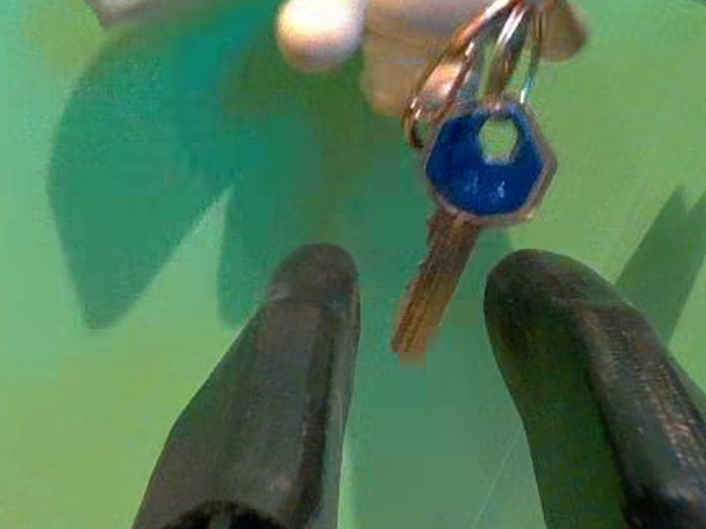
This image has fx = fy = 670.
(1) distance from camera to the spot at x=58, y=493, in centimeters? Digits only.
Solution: 16.6
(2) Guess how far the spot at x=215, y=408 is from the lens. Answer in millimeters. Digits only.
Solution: 68
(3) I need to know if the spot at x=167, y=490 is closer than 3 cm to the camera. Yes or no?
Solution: No
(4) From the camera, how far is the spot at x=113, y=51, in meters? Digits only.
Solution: 0.112
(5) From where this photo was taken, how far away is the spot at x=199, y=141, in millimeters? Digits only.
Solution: 125
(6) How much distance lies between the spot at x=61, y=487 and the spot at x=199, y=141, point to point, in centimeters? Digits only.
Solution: 9.5
